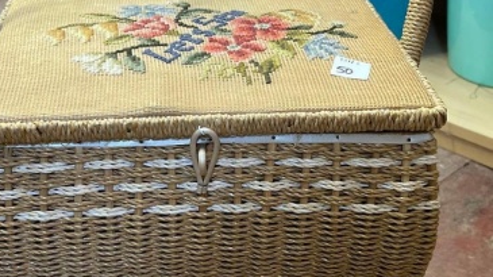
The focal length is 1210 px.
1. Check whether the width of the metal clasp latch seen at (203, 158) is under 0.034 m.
Yes.
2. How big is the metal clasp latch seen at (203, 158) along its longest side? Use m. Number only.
0.048
